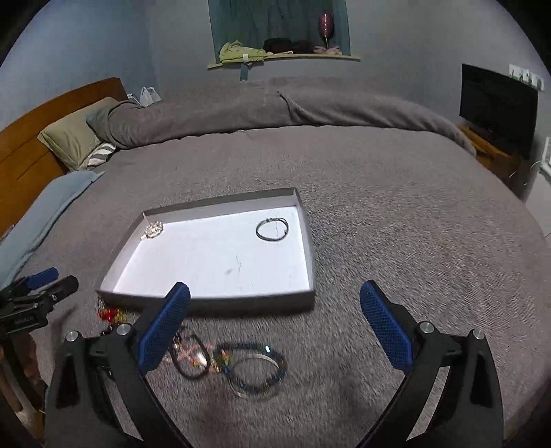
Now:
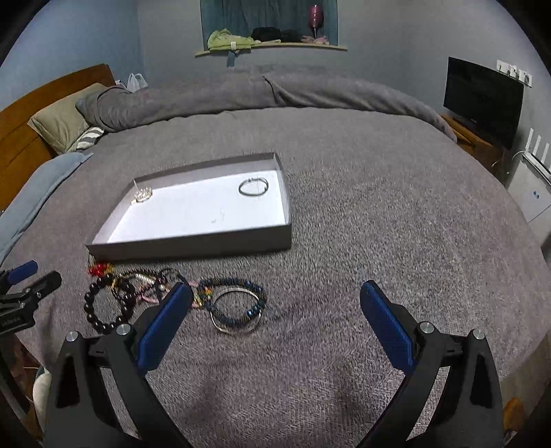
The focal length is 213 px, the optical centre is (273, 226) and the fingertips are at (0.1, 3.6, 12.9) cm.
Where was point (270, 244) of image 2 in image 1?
[292, 307]
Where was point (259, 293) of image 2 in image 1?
[279, 360]
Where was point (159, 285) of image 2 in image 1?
[173, 344]
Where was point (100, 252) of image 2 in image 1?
[109, 298]
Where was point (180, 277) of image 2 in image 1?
[195, 336]
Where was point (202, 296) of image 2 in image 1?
[219, 361]
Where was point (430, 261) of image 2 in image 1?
[456, 314]
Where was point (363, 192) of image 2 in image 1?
[390, 234]
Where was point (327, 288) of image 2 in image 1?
[351, 356]
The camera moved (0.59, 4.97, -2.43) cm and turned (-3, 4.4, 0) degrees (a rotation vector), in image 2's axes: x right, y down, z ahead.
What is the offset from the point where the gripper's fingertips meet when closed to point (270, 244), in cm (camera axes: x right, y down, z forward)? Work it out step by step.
In image 1: (292, 307)
Lens distortion: too large to triangulate
Estimated depth: about 22.6 cm
Right of the camera = (x - centre x) * depth / focal length = (270 - 273) * 22.6 / 213 = -0.3 cm
Down from the camera = (y - centre y) * depth / focal length = (244 - 226) * 22.6 / 213 = 1.9 cm
Offset = (right, down, depth) - fingertips = (-0.3, 1.9, 22.6) - (0.1, 3.6, 12.9) = (-0.4, -1.7, 9.7) cm
If I closed now, would that point be between the fingertips? no
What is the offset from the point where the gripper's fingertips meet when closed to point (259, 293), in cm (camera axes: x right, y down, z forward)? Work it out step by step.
In image 1: (279, 360)
Lens distortion: too large to triangulate
Estimated depth: about 19.5 cm
Right of the camera: about -1.3 cm
Down from the camera: about 6.3 cm
Offset = (right, down, depth) - fingertips = (-1.3, 6.3, 19.5) - (0.1, 3.6, 12.9) = (-1.4, 2.7, 6.6) cm
If I closed now, would that point be between the fingertips? no
